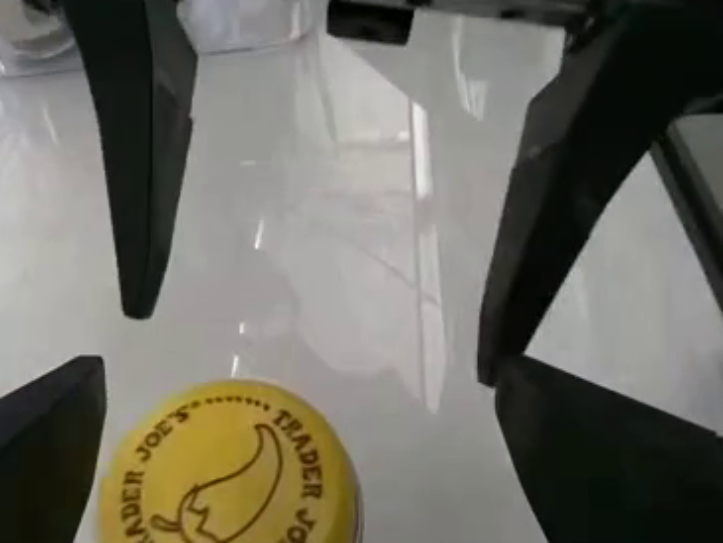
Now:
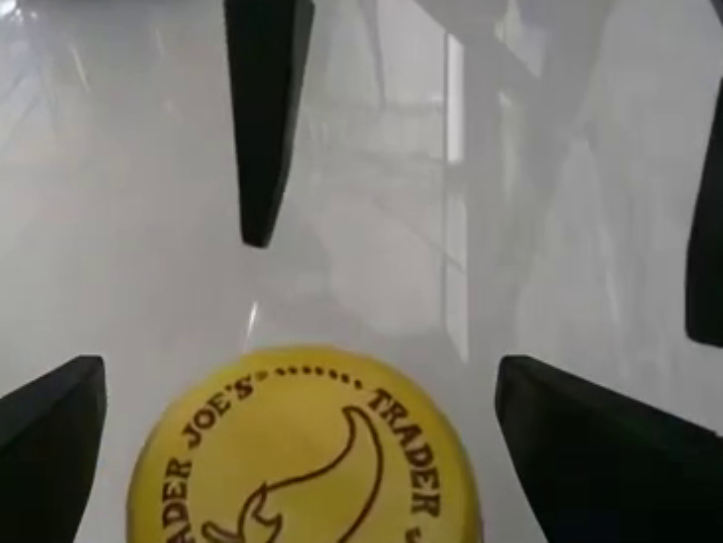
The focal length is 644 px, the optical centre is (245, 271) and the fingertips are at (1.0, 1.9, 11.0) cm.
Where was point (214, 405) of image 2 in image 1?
[160, 429]
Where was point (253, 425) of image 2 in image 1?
[188, 442]
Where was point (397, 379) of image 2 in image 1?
[296, 403]
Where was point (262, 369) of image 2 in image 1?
[196, 400]
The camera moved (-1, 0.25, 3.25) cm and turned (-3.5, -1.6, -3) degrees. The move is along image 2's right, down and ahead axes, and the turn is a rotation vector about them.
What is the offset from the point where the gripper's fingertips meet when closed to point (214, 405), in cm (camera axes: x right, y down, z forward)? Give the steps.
Match in image 1: (160, 429)
Lens distortion: small
Corrected for the turn = (160, 429) rotated by (3.5, 1.6, 3) degrees = (172, 383)
Parallax in x = 172 - 214 = -42 px
Pixels from centre = 172 - 245 = -73 px
Depth = (focal length × move right - pixels from centre × move ahead) / parallax = (644 × (-1) - (-73) × 3.25) / (-42) = (-644 - (-237.25)) / (-42) = -406.75 / (-42) = 9.7 cm
Right of the camera = (x - centre x) × depth / focal length = (214 - 245) × 9.7 / 644 = -0.5 cm
Down from the camera = (y - centre y) × depth / focal length = (405 - 271) × 9.7 / 644 = 2.0 cm
From the fingertips = (right, down, depth) - fingertips = (-0.5, 2.0, 9.7) - (1.0, 1.9, 11.0) = (-1.5, 0.1, -1.3) cm
Between the fingers? yes
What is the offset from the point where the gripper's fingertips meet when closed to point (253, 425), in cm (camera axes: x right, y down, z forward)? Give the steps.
Match in image 1: (188, 442)
Lens distortion: small
Corrected for the turn = (188, 442) rotated by (3.5, 1.6, 3) degrees = (199, 398)
Parallax in x = 199 - 253 = -54 px
Pixels from centre = 199 - 245 = -46 px
Depth = (focal length × move right - pixels from centre × move ahead) / parallax = (644 × (-1) - (-46) × 3.25) / (-54) = (-644 - (-149.5)) / (-54) = -494.5 / (-54) = 9.2 cm
Right of the camera = (x - centre x) × depth / focal length = (253 - 245) × 9.2 / 644 = 0.1 cm
Down from the camera = (y - centre y) × depth / focal length = (425 - 271) × 9.2 / 644 = 2.2 cm
From the fingertips = (right, down, depth) - fingertips = (0.1, 2.2, 9.2) - (1.0, 1.9, 11.0) = (-0.9, 0.3, -1.8) cm
Between the fingers? yes
